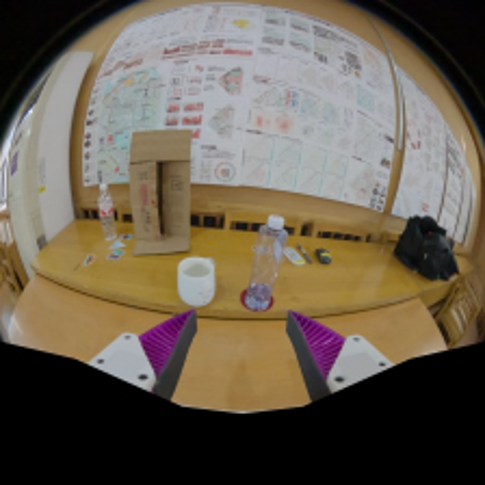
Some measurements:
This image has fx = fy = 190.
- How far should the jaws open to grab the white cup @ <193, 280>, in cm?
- It's about 8.2 cm across.
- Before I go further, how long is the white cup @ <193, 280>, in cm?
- Looks like 11.5 cm.
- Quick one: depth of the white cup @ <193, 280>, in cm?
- The depth is 38.2 cm.
